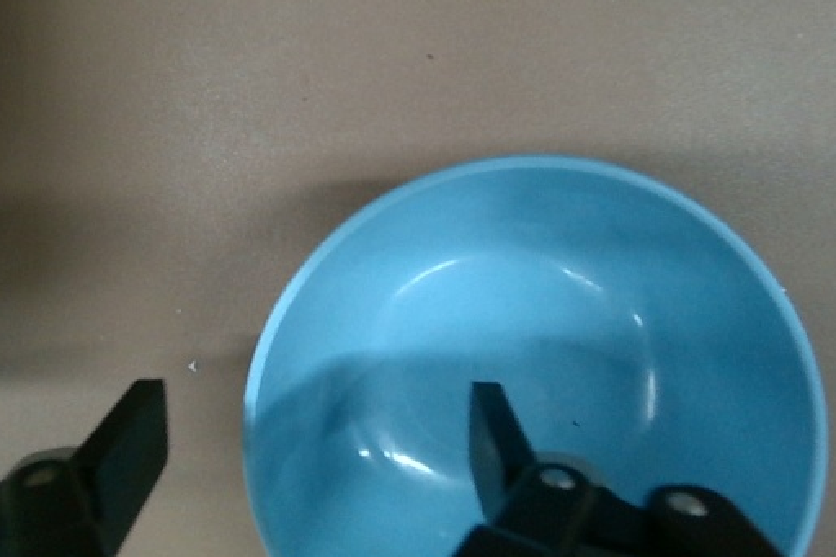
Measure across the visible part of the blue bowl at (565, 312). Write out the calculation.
Actual size ≈ 13.3 cm
Edges: (248, 370), (813, 358)
Apparent size = √((813 − 248)² + (370 − 358)²) = 565 px
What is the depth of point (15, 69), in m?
0.193
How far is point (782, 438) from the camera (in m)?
0.152
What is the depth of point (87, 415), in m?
0.196
